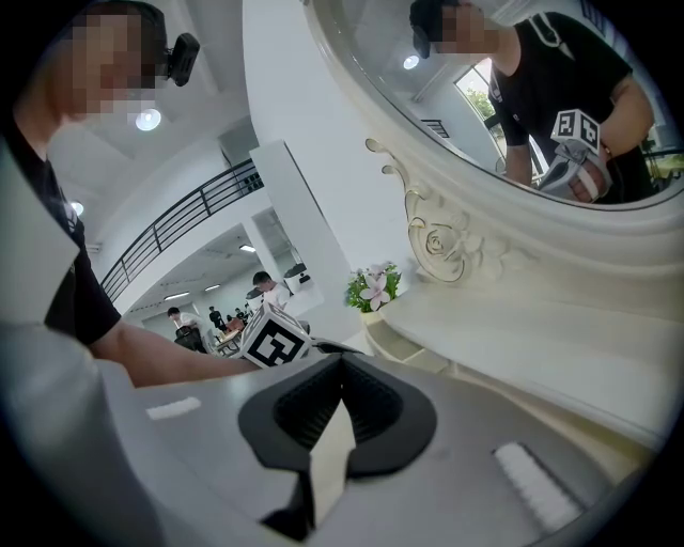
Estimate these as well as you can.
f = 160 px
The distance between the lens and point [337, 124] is 328 millimetres.
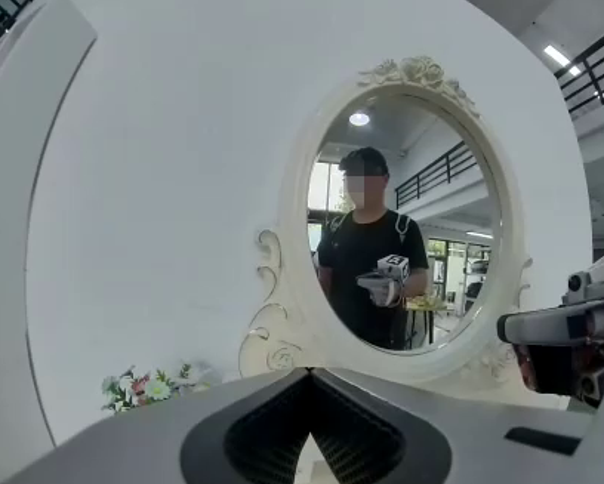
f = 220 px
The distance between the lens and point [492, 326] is 374 millimetres.
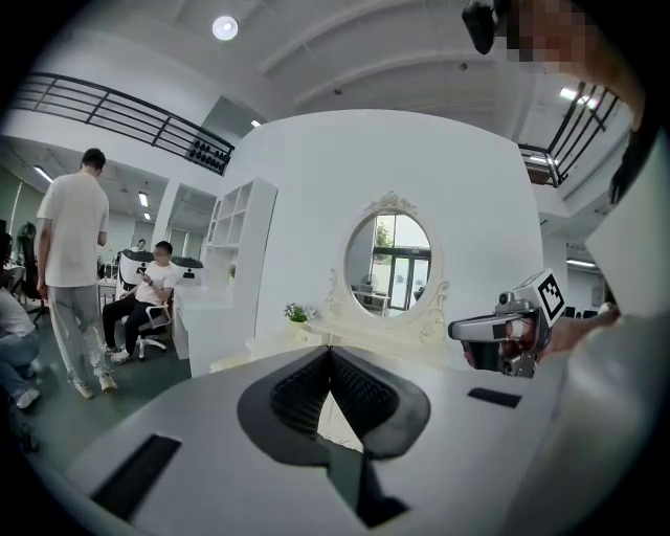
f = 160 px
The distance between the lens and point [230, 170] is 2506 millimetres.
